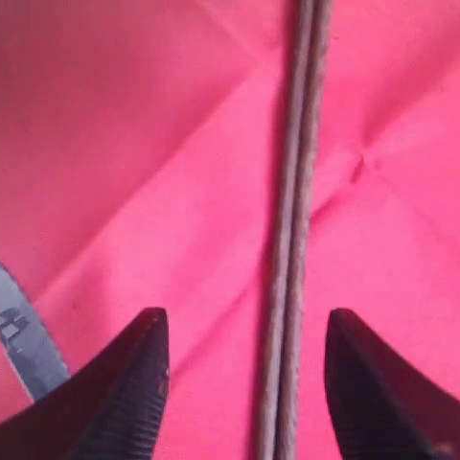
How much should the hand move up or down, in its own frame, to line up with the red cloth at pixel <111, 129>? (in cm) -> 4.1cm up
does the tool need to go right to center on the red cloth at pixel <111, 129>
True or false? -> false
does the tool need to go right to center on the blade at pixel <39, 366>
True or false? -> false
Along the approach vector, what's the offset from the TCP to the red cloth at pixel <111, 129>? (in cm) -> 6.4cm
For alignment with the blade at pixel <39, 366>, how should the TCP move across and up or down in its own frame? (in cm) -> 7.5cm left, 4.3cm down
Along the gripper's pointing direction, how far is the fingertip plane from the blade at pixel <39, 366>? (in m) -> 0.044m
